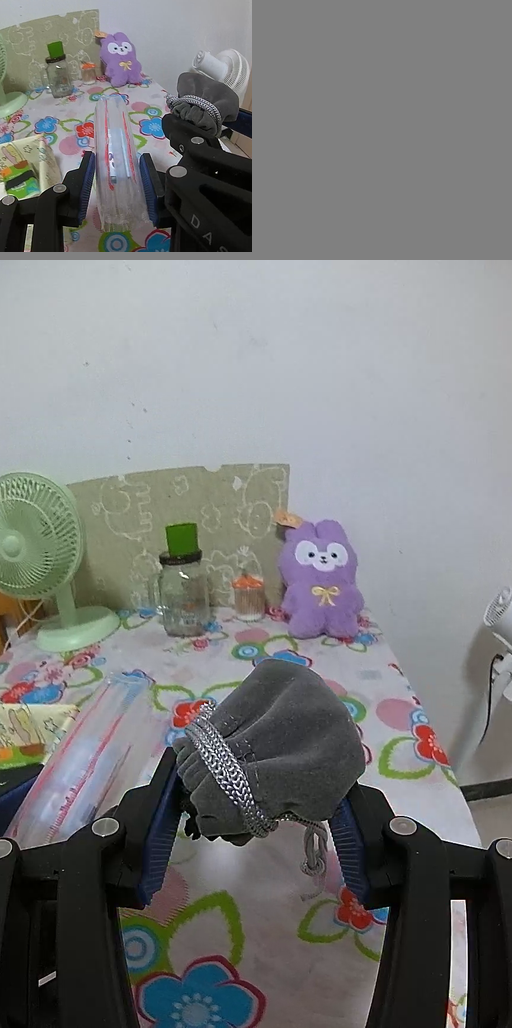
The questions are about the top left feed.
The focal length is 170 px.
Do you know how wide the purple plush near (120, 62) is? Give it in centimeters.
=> 12.2cm
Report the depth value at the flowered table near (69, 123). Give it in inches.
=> 17.4in
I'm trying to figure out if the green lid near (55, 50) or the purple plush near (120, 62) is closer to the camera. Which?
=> The green lid
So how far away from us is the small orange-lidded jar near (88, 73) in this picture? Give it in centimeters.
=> 62.0cm
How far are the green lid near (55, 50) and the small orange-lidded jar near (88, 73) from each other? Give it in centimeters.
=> 16.0cm
